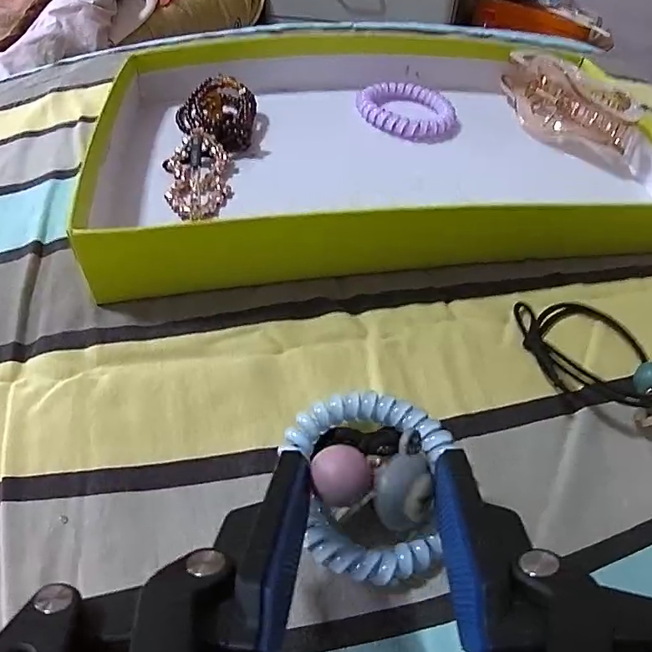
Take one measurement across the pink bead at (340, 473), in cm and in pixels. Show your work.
Real span ≈ 1.5 cm
Edges: (331, 444), (351, 504)
Span in the image = √((351 - 331)² + (504 - 444)²) = 63 px
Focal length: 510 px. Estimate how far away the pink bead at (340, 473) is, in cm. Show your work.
Distance = focal length · real span / span in the image = 510 · 1.5 / 63 = 12.1 cm
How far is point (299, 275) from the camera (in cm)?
17.6
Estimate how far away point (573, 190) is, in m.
0.234
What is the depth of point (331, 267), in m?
0.175
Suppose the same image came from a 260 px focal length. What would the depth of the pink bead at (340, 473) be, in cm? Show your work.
Distance = focal length · real span / span in the image = 260 · 1.5 / 63 = 6.2 cm
